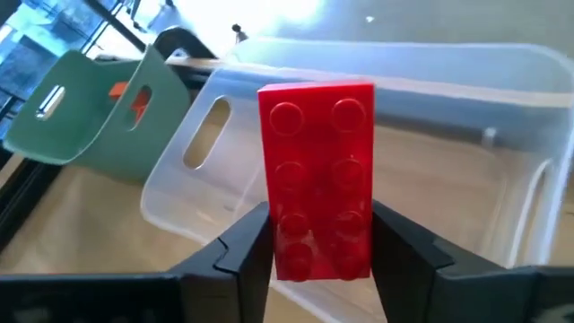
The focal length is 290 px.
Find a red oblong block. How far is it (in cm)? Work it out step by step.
Location: (316, 179)
Edges: (315, 83), (319, 279)
Size in the image = sqrt((319 - 315)**2 + (279 - 83)**2) = 196 px
Real size ~ 6.1 cm
Distance = focal length * real size / size in the image = 290 * 6.1 / 196 = 9.0 cm
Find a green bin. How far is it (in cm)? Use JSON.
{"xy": [81, 107], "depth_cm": 38.6}
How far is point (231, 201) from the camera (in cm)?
25.1
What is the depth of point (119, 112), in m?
0.249
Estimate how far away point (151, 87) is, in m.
0.269
